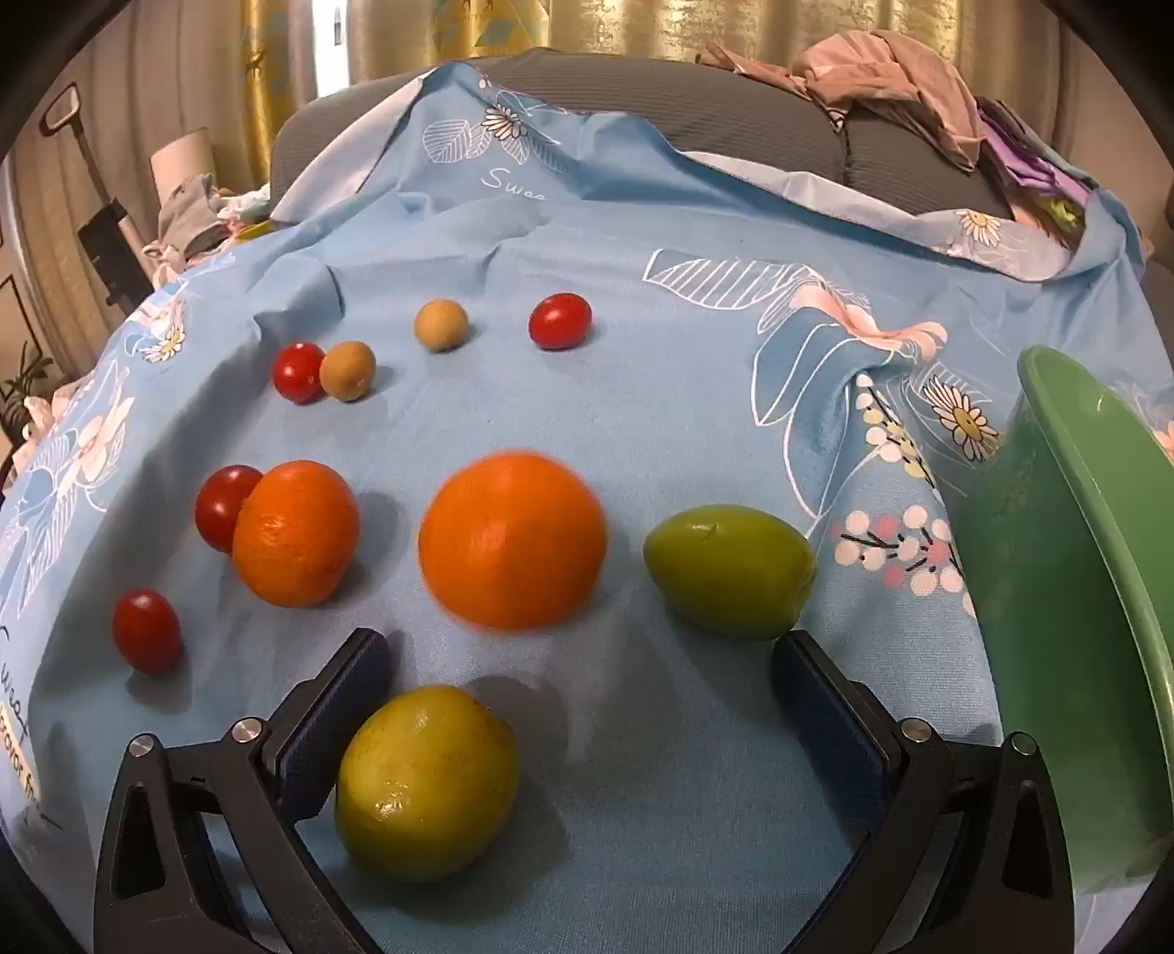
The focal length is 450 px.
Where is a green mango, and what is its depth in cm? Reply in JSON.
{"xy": [731, 568], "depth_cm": 9.7}
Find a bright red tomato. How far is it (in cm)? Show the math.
Position in the image: (560, 323)
Edges: (529, 321), (591, 321)
Size in the image = 591 - 529 = 62 px
True size ≈ 2.8 cm
Distance from the camera = focal length × true size / size in the image = 450 × 2.8 / 62 = 20.3 cm
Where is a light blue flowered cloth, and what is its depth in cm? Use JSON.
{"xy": [792, 359], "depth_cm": 17.5}
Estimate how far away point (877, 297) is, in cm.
25.7
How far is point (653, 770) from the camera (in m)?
0.090
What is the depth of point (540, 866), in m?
0.075
